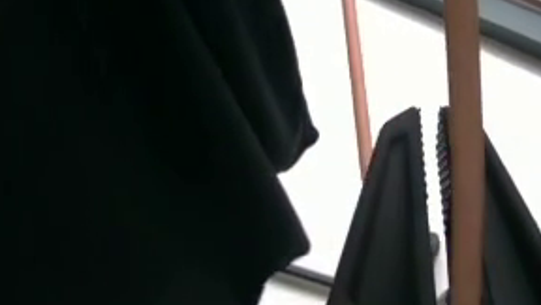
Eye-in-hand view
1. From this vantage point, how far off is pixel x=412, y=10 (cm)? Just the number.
119.6
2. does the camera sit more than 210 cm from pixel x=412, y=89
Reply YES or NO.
NO.
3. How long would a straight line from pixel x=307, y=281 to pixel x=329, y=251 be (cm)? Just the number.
6.4
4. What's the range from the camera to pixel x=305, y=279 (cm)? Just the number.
105.0
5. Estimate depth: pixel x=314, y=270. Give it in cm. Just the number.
104.3
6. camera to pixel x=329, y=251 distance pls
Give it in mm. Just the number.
1063
